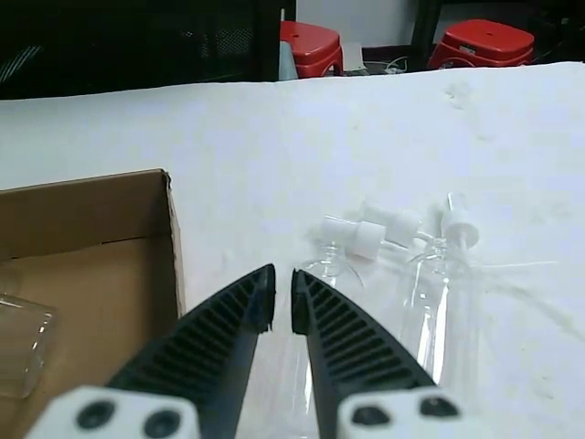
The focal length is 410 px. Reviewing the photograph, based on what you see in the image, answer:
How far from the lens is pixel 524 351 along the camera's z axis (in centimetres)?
23.9

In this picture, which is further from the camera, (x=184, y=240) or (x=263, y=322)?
(x=184, y=240)

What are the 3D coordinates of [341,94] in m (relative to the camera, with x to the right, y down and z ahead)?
(0.045, -0.136, 0.449)

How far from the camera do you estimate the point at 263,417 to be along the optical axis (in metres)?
0.208

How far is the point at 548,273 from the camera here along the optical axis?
28.1 centimetres

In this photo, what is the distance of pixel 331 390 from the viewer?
85 millimetres

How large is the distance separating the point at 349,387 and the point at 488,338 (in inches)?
7.64

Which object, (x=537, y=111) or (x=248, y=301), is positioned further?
(x=537, y=111)

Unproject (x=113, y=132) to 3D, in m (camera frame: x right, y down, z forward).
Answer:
(-0.175, -0.082, 0.387)

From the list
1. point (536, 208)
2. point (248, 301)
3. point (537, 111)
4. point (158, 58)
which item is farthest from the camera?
point (158, 58)

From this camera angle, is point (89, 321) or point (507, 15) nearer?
point (89, 321)

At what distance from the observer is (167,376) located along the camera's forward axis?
8.6 centimetres

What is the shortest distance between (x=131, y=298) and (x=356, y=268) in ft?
0.471

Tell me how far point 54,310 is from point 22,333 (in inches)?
0.77

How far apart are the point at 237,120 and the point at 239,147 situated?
1.89 inches

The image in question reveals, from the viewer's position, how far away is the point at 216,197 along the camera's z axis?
32.7cm

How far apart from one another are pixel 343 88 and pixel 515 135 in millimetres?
183

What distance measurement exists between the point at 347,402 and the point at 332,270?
0.655ft

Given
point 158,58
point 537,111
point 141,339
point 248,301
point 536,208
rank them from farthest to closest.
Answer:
point 158,58 > point 537,111 > point 536,208 > point 141,339 > point 248,301

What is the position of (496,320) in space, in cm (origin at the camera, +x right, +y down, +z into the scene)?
(12.0, 6.2, 25.3)

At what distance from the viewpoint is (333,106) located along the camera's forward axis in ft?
1.413

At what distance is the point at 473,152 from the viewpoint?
380mm

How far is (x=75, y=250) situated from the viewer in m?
0.277
